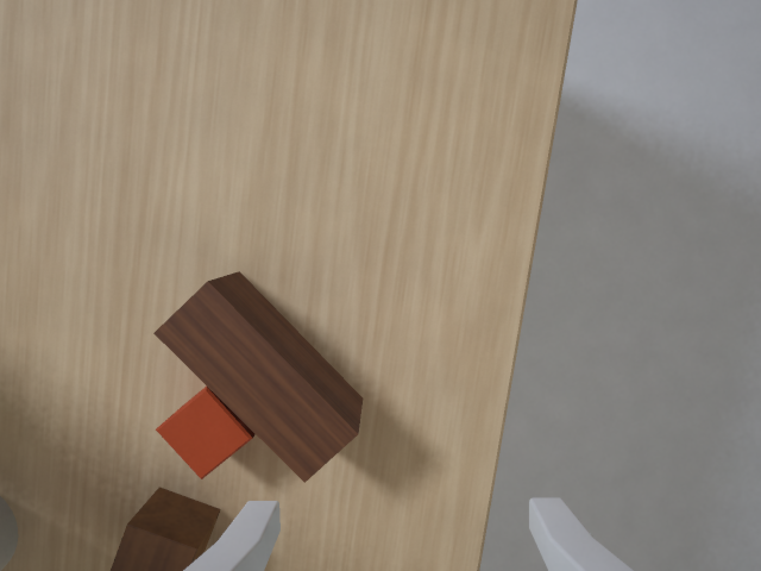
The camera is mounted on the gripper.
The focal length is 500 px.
gripper line to the cube at pixel (165, 533), vertical (wrist cam) (centimetres): down 5.4
gripper move toward the block at pixel (265, 372) (centimetres): left 5.8, up 2.7, forward 6.2
the cube at pixel (165, 533) left-right offset from the jaws (centimetres): left 11.0
fingertip plane to the cube at pixel (165, 533) (centimetres): 7.7
pre-approach TCP alignment for pixel (12, 257) (centimetres): left 19.3, up 7.4
fingertip advance needed to reach the block at pixel (205, 432) (centimetres): 7.6
Cam-frame fingertip up/down to face pixel (129, 200): up
the block at pixel (205, 432) sideways correction (centimetres): left 9.0
